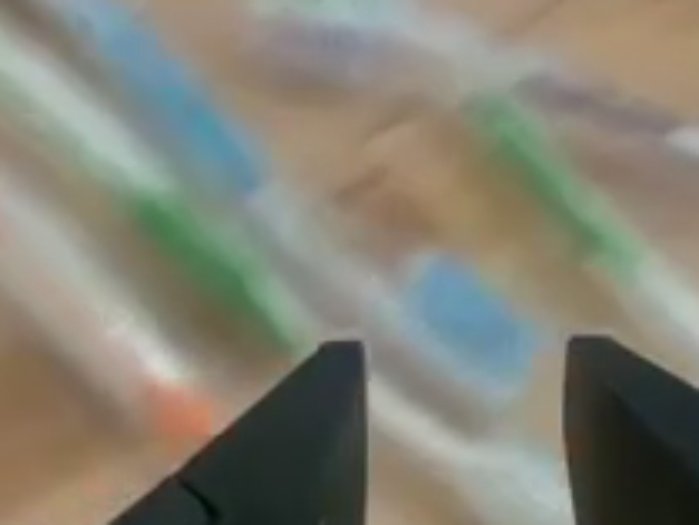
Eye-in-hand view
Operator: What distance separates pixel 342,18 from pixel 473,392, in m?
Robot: roughly 0.104 meters
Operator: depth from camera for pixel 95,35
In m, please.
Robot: roughly 0.232 meters
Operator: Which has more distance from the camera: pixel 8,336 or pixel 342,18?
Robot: pixel 342,18
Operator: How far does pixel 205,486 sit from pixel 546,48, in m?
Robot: roughly 0.243 meters
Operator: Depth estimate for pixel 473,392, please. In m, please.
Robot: roughly 0.210 meters
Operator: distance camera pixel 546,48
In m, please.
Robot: roughly 0.296 meters
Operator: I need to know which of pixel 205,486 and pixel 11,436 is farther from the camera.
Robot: pixel 11,436
